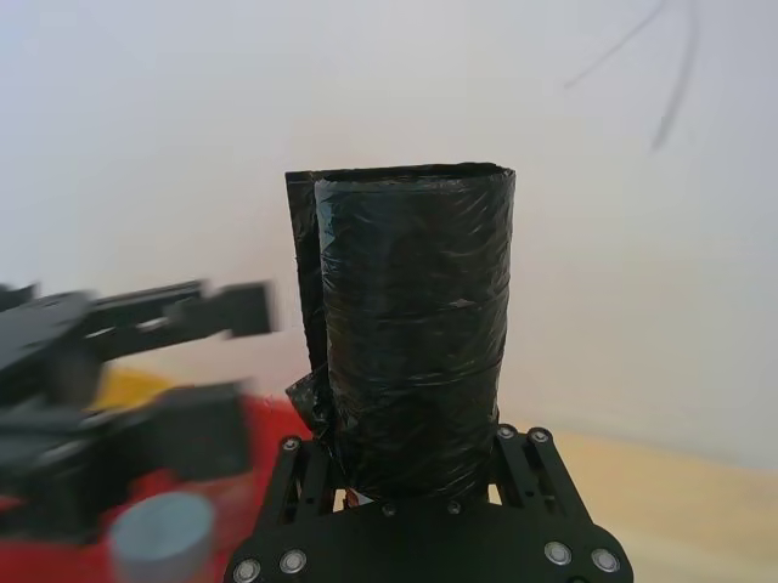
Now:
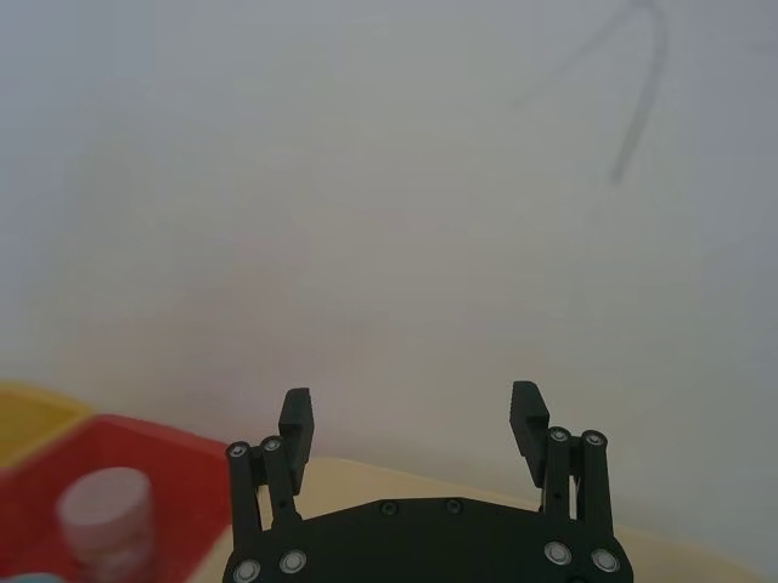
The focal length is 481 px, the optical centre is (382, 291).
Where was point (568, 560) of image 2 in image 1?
on the gripper
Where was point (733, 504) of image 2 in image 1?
out of view
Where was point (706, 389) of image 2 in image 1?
out of view
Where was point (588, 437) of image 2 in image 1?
on the gripper
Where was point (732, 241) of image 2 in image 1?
out of view
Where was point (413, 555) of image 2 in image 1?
on the gripper
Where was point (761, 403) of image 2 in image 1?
out of view
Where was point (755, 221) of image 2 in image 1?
out of view
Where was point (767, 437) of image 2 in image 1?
out of view
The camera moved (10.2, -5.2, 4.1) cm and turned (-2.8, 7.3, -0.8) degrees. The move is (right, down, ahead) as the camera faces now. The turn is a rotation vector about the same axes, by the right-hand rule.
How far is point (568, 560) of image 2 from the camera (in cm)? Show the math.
In image 1: it moves with the camera, so can't triangulate
Depth ≈ 9.9 cm
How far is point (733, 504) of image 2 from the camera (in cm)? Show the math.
In image 1: out of view, so can't triangulate
Depth ≈ 30.3 cm
